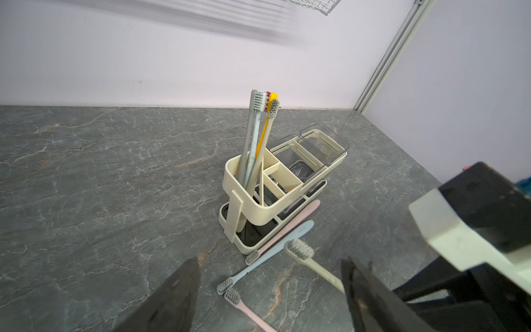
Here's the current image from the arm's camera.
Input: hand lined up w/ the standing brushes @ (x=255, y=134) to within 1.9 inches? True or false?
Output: true
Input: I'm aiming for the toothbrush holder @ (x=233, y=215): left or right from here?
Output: left
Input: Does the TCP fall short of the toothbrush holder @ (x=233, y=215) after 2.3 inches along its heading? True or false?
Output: true
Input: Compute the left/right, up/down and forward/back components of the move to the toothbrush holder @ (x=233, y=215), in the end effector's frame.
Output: 1.8 inches left, 3.1 inches down, 4.9 inches forward
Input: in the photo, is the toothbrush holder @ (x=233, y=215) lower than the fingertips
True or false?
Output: false
